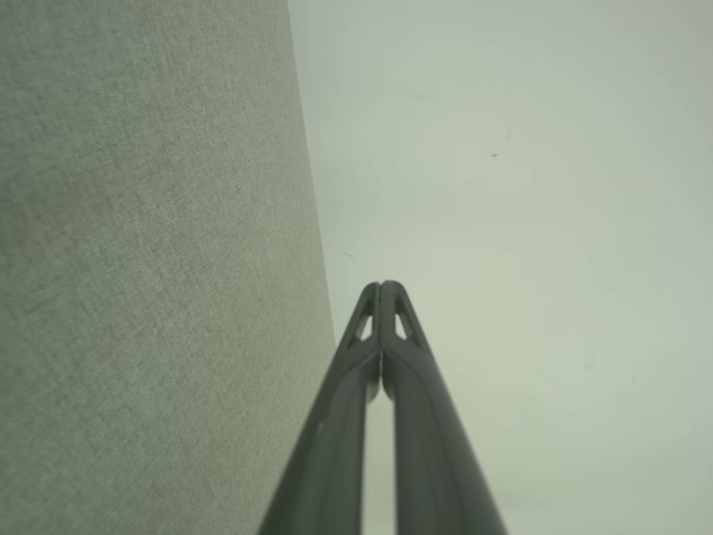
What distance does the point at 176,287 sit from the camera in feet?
0.701

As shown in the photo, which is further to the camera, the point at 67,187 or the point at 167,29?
the point at 167,29

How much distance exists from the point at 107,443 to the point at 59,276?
81 mm

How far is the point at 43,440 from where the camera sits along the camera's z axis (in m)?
0.137

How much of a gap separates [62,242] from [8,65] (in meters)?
0.065

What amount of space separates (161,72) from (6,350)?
0.162 metres

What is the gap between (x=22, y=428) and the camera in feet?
0.428

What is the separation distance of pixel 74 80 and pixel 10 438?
0.143m

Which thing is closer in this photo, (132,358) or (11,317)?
(11,317)

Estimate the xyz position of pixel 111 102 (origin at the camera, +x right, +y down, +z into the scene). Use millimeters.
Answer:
(-115, -78, 174)

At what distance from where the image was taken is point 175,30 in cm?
22.3

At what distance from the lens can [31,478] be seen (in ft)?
0.434

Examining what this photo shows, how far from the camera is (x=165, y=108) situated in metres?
0.210

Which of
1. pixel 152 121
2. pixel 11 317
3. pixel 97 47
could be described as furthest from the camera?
pixel 152 121

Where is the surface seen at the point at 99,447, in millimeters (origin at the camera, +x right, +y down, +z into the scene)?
(-116, 82, 160)

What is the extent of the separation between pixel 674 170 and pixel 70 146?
24.51 inches

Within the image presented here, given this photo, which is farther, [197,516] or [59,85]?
[197,516]

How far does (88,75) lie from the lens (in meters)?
0.160

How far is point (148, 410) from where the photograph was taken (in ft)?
0.619

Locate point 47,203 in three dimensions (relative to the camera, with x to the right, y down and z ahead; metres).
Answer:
(-0.120, -0.025, 0.142)

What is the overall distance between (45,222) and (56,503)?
113mm

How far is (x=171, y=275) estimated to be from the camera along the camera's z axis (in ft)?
0.690

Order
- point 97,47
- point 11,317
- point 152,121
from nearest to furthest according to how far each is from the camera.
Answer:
1. point 11,317
2. point 97,47
3. point 152,121
